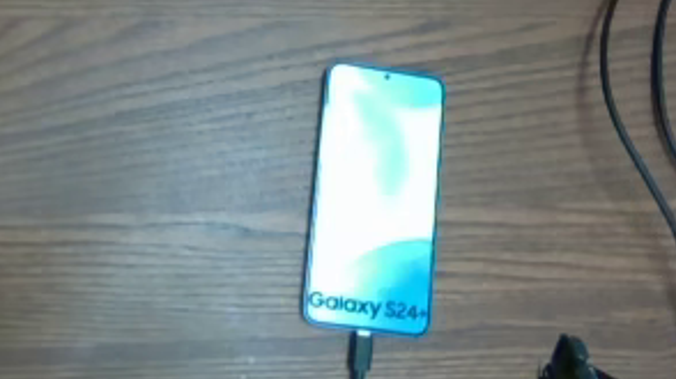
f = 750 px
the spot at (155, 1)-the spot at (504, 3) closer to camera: spot at (155, 1)
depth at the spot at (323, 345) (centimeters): 44.8
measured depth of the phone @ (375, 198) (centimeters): 46.0
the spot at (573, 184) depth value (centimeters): 50.9
